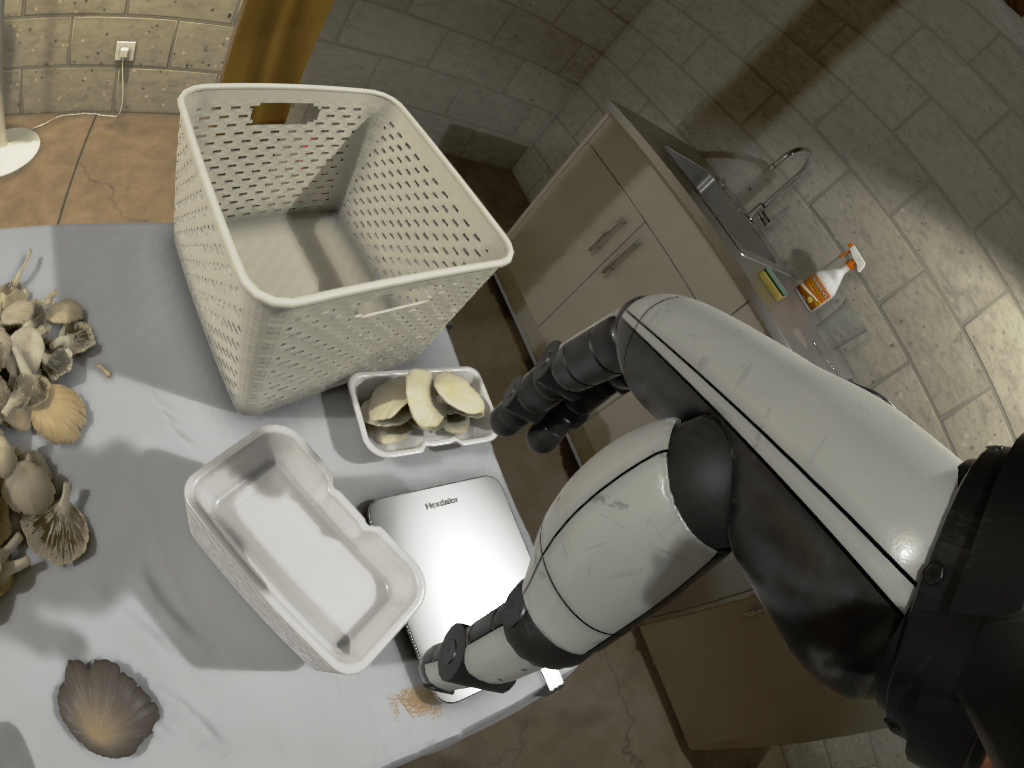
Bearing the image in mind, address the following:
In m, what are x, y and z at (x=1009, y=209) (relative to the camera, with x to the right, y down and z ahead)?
(1.598, -0.560, 0.876)

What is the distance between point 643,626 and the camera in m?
1.435

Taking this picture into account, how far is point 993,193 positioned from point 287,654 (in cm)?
203.9

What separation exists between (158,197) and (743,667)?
7.994 feet

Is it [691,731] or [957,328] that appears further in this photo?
[691,731]

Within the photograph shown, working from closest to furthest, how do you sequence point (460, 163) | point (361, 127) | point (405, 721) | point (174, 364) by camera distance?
point (405, 721) < point (174, 364) < point (361, 127) < point (460, 163)

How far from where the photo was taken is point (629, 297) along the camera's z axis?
145.5 centimetres

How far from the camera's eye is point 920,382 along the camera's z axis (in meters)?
1.208

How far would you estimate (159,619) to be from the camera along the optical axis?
0.970 feet

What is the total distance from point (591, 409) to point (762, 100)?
1953 mm

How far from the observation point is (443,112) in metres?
2.128

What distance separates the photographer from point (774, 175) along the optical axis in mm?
1545

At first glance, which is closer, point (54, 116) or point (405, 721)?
point (405, 721)

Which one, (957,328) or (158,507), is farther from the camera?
(957,328)

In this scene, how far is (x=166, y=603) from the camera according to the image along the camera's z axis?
0.308m

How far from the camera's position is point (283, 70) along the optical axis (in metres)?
0.498

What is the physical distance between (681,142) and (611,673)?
1.949 metres

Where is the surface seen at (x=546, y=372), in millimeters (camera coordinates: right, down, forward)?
(16, -5, 221)

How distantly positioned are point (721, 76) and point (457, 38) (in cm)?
116.7

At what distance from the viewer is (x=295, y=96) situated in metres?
0.443

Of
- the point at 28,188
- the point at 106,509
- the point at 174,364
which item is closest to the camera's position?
the point at 106,509

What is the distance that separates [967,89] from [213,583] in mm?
2232

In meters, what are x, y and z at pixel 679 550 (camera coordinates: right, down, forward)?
(0.036, 0.036, 0.096)
